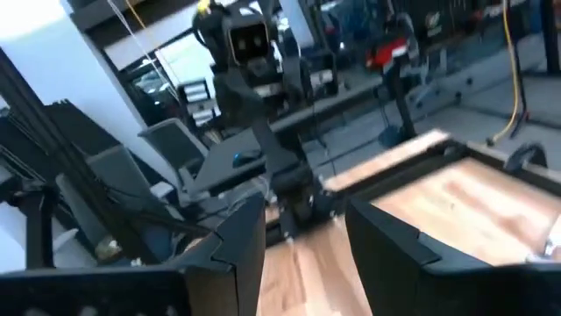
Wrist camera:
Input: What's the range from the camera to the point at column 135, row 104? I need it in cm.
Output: 330.5 cm.
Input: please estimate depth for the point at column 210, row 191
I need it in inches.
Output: 40.3 in.
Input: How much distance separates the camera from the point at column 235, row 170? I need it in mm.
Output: 1016 mm.
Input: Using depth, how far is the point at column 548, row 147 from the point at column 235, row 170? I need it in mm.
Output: 1999 mm.
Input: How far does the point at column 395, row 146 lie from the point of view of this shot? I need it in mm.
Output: 2699 mm.
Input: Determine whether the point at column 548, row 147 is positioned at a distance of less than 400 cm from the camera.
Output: Yep.
